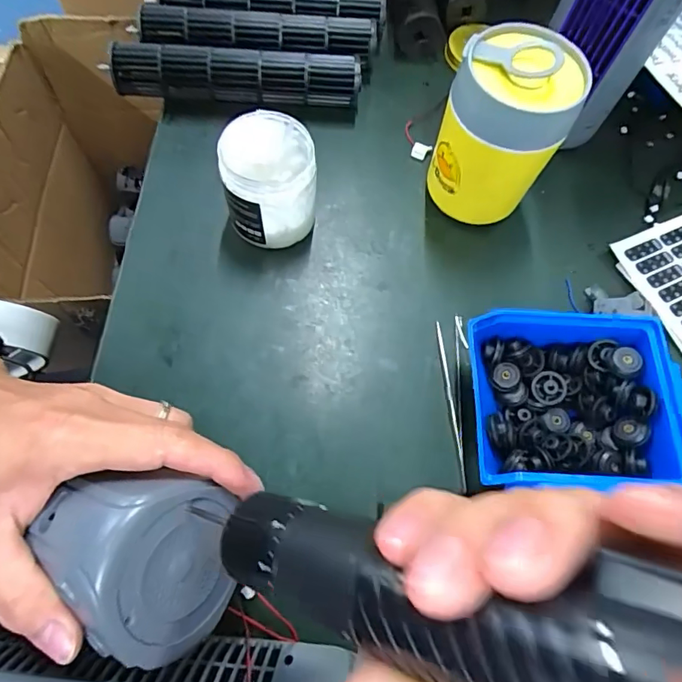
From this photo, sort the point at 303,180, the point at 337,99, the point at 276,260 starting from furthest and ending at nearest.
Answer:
the point at 337,99 > the point at 276,260 > the point at 303,180

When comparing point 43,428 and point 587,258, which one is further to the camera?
point 587,258

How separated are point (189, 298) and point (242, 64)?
0.781ft

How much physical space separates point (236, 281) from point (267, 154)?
0.350 ft

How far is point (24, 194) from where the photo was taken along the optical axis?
81.9cm

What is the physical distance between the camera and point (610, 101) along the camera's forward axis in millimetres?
428

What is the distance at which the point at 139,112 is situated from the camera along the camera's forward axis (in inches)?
39.61

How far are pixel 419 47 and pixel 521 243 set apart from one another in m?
0.26

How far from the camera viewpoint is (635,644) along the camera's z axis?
0.321 ft

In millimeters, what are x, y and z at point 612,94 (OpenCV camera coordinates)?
(240, -219, 421)

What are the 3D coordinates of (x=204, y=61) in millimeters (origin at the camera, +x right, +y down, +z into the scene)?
(-131, -267, 455)

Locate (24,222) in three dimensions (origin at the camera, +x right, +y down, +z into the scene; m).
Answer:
(-0.550, -0.205, 0.826)

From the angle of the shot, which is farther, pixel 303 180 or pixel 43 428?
pixel 303 180

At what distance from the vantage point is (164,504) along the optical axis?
0.684 feet

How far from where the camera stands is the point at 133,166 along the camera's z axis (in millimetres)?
1154

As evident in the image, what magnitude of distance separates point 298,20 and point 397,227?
0.24 meters

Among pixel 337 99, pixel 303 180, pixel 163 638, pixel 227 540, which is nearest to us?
pixel 227 540

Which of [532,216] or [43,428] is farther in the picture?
[532,216]

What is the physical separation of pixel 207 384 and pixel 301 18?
0.38m

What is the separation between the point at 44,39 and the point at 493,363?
3.375 feet

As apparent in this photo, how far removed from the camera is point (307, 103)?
0.47 meters

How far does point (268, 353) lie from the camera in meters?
0.38

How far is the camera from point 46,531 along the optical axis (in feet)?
0.69
